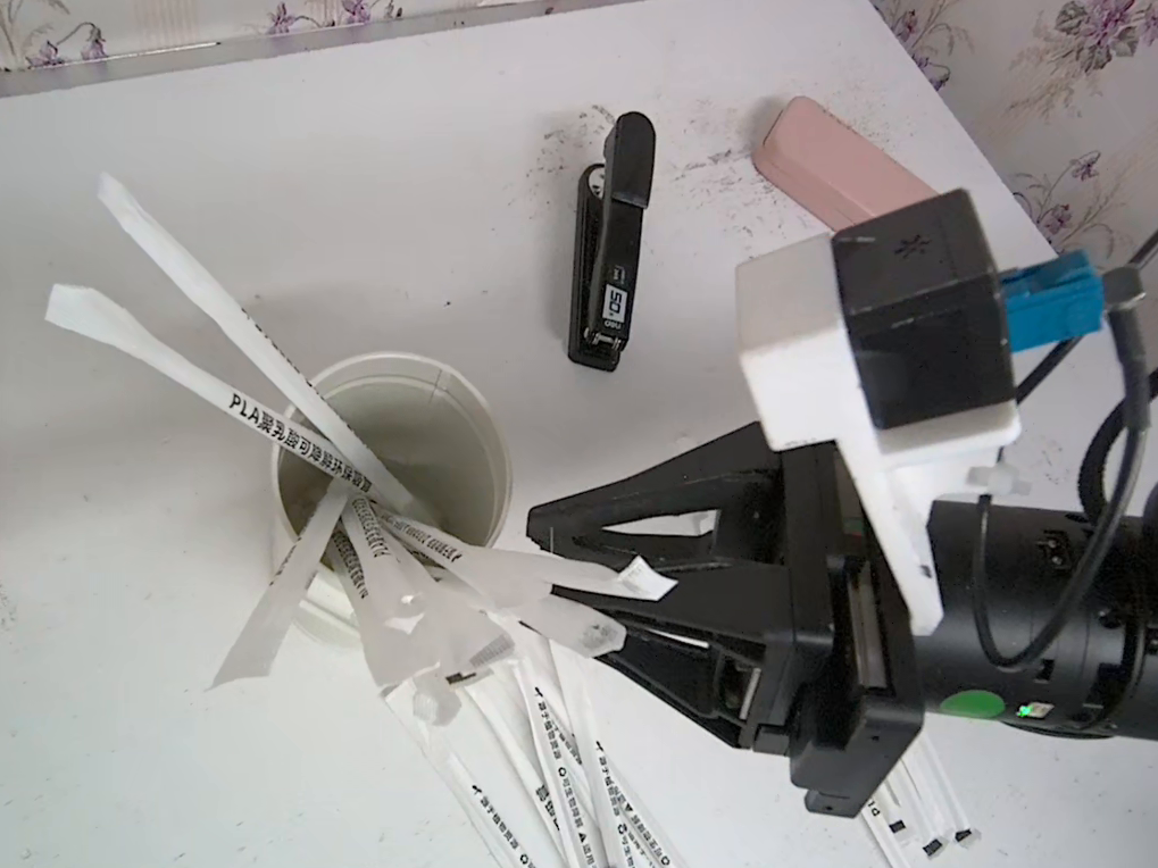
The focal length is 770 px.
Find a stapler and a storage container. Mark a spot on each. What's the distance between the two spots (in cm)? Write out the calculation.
Stapler: pixel (608, 270), depth ~ 45.6 cm
Storage container: pixel (390, 369), depth ~ 31.7 cm
Offset across the image ~ 13.1 cm
Depth offset = 45.6 - 31.7 = 13.9 cm
Straight-line distance = sqrt(offset across the image**2 + depth offset**2) = sqrt(13.1**2 + 13.9**2) = 19.1 cm
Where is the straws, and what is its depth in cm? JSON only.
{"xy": [248, 407], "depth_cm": 25.8}
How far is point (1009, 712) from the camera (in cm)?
20.2
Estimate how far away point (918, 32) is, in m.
0.763
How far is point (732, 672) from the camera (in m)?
0.226
